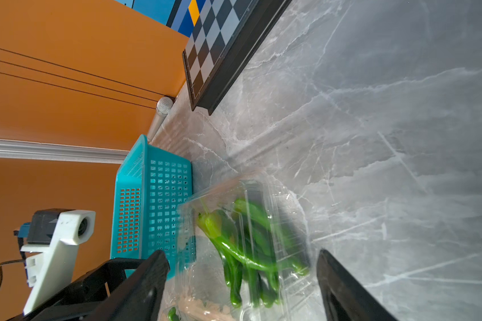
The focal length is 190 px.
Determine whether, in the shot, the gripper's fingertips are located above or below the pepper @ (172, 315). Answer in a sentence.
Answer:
The gripper's fingertips appear above the pepper @ (172, 315) in the shot.
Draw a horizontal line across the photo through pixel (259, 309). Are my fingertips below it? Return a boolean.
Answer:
False.
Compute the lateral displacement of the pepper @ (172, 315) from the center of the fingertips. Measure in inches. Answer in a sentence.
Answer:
With respect to the gripper tips, the lateral displacement of the pepper @ (172, 315) is 3.9 in to the left.
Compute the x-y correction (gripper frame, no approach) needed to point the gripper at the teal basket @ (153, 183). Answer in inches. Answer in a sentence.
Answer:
The sideways and vertical offset from the gripper's axis to the teal basket @ (153, 183) is 6.1 in to the left and 4.3 in down.
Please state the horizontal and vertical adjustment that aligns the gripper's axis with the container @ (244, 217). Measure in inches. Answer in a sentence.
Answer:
The alignment correction needed for the container @ (244, 217) in gripper coordinates is 0.2 in to the right and 3.3 in down.
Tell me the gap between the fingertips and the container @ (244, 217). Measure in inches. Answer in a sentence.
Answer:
The container @ (244, 217) is located 5.5 in from the end effector's fingertips.
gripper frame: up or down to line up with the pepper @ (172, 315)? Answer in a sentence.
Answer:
In the tool frame, the vertical direction toward the pepper @ (172, 315) is down.
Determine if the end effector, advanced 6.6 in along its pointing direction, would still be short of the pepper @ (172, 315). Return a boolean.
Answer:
false
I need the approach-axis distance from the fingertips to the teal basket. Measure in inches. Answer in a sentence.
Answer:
The gripper's remaining advance to be level with the teal basket is 8.5 in.
